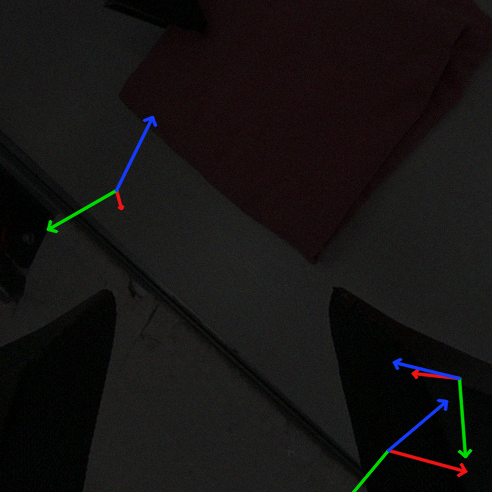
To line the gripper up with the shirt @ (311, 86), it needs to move 7.0cm right.
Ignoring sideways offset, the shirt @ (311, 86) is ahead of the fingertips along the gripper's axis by 24.7cm.
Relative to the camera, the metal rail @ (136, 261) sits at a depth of 45.6cm.
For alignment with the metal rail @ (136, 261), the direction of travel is left.
